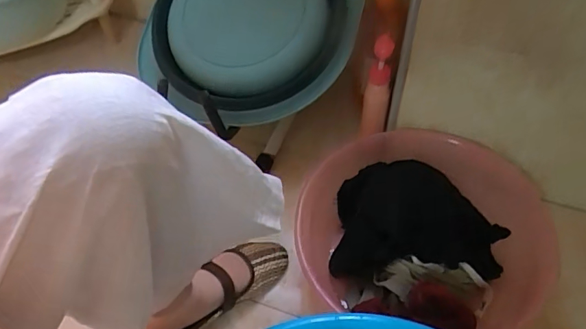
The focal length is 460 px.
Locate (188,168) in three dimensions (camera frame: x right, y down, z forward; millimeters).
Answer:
(-85, 4, 371)

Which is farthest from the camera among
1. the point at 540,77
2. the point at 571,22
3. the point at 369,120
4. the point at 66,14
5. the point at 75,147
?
the point at 66,14

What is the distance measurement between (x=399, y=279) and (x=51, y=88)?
0.53 metres

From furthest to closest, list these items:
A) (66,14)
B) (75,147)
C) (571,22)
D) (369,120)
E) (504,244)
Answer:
(66,14) → (369,120) → (504,244) → (571,22) → (75,147)

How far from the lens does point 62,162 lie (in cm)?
28.3

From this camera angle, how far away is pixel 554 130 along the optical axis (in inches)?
26.74

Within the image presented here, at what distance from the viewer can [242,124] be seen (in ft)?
2.52

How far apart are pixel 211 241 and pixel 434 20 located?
425 mm

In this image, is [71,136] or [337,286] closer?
[71,136]

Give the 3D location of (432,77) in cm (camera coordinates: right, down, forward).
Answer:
(21.3, -13.3, 69.8)

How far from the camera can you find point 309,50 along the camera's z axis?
740 mm

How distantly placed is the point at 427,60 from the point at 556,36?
167mm

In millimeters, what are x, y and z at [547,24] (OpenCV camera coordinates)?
(323, -178, 580)

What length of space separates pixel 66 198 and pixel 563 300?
2.409 ft

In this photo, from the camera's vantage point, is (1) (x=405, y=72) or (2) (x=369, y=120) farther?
(2) (x=369, y=120)

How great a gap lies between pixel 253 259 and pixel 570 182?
52.4 cm

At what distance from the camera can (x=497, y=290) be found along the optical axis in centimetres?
69.0

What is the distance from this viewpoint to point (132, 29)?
1.14m

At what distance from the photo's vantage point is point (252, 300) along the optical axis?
27.84 inches

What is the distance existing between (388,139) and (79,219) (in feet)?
1.72

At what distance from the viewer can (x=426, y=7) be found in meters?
0.62

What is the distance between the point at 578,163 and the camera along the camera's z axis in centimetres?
70.9
